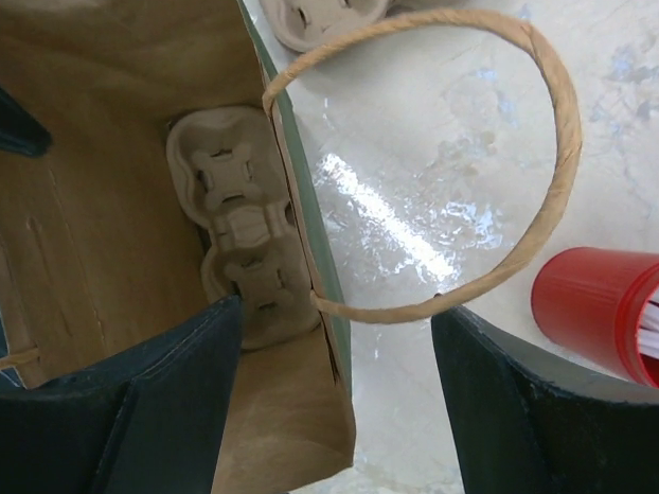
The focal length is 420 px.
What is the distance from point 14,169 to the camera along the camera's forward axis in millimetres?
192

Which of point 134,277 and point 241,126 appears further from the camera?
point 241,126

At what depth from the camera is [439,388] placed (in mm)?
428

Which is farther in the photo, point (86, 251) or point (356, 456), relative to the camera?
point (356, 456)

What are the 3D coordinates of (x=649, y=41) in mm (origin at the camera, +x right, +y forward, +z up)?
(319, 406, 204)

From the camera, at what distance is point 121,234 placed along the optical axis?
25.6 cm

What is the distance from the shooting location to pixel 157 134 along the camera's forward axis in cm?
34.6

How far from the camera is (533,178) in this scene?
1.363 ft

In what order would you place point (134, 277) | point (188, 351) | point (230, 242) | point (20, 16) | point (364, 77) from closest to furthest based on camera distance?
point (188, 351)
point (20, 16)
point (134, 277)
point (230, 242)
point (364, 77)

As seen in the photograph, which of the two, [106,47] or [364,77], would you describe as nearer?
[106,47]

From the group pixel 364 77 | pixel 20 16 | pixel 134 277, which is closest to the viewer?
pixel 20 16

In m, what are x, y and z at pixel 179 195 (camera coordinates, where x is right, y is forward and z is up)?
(-0.129, 0.363, 0.044)

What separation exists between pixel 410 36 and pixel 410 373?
34.0 cm

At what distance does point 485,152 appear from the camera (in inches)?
16.36

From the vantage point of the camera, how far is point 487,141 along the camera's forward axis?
1.361 ft

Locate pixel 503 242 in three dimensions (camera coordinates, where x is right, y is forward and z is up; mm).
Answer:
(178, 419, 5)

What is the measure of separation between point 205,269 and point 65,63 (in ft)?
0.60

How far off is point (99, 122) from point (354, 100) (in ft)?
0.78

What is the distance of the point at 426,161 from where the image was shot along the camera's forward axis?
41.7cm

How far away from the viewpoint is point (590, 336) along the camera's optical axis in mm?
323

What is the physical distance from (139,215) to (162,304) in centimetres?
6.2

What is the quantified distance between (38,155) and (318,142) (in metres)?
0.28

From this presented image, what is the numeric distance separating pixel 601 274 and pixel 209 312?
12.84 inches
